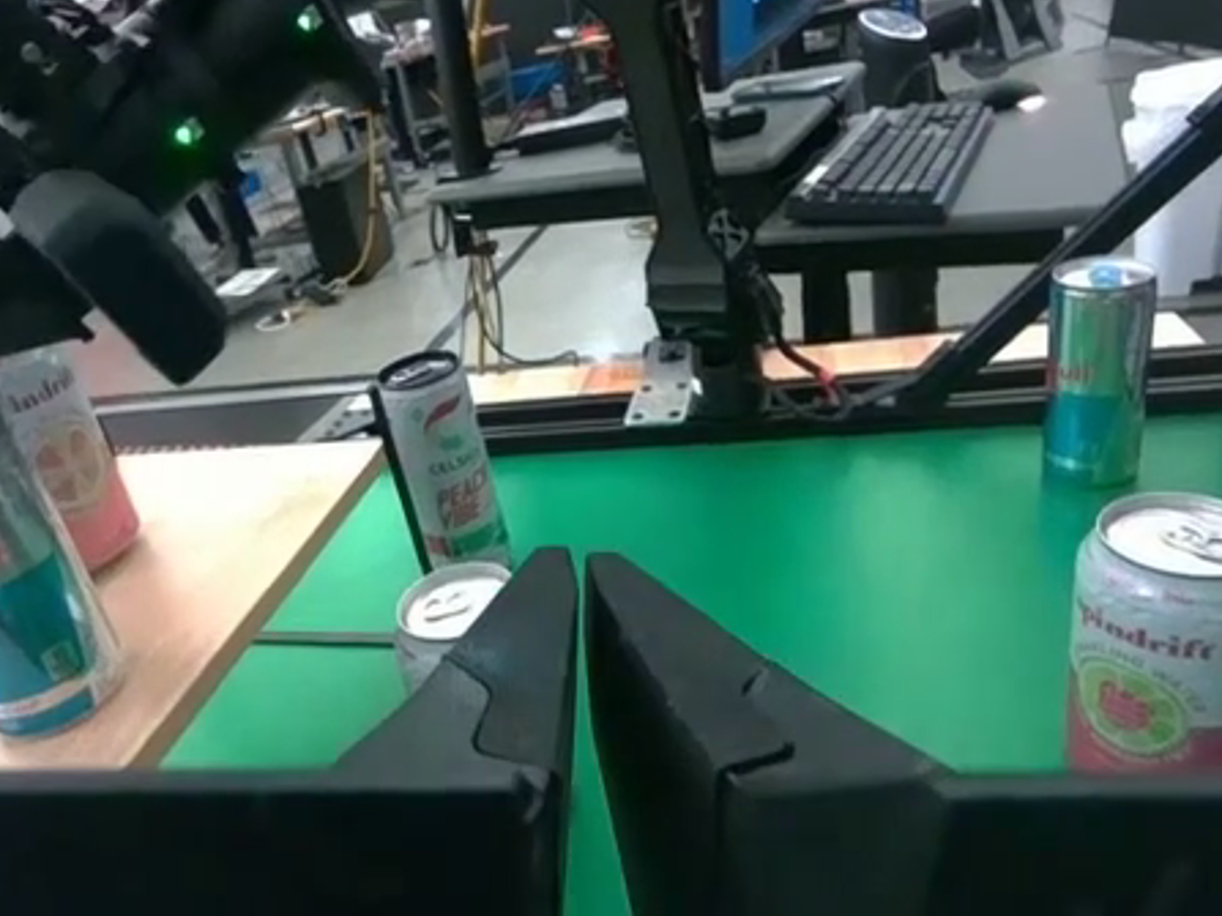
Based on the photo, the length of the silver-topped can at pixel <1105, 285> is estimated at 0.140 m.
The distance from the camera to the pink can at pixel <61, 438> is 0.402 m.
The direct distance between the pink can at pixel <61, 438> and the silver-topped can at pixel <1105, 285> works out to 0.565 m.
